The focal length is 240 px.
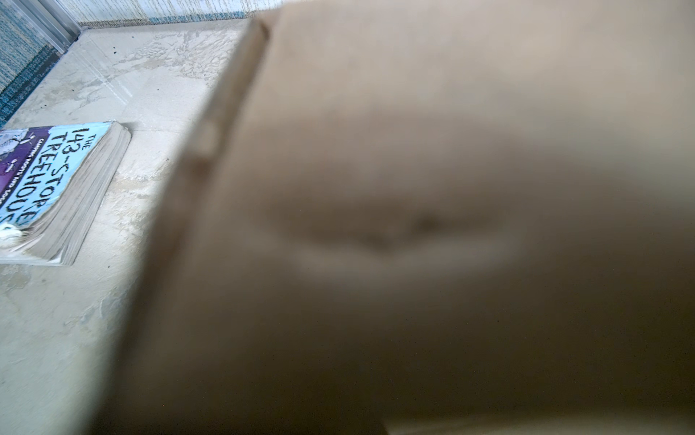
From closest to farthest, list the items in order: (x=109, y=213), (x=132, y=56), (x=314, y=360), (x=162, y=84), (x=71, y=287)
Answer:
(x=314, y=360), (x=71, y=287), (x=109, y=213), (x=162, y=84), (x=132, y=56)

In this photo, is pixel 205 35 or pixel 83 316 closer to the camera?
pixel 83 316

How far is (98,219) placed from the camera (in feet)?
0.659

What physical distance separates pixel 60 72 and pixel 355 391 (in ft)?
1.645

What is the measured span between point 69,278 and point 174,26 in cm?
33.0

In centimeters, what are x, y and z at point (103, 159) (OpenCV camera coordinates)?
(-22.6, -5.0, 21.0)

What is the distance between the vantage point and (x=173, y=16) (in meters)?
0.338

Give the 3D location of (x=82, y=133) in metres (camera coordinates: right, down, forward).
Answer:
(-0.254, -0.076, 0.215)

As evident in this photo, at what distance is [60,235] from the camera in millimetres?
177

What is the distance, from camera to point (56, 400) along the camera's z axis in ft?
0.487

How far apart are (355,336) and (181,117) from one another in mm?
263

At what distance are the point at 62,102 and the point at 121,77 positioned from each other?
7.3 cm

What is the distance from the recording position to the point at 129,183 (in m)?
0.214

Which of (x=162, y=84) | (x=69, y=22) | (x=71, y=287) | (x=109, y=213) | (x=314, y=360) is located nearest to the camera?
(x=314, y=360)

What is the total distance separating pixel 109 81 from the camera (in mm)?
280

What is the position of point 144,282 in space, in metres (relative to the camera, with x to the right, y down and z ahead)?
(-0.155, 0.046, 0.177)

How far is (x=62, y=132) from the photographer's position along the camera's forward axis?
0.217 m

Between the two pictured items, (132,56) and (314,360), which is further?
(132,56)

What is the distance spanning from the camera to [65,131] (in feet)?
0.712

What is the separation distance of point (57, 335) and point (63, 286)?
35mm

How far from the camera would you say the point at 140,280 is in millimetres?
178

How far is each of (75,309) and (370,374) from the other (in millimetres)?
219

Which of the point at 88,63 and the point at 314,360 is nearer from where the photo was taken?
the point at 314,360
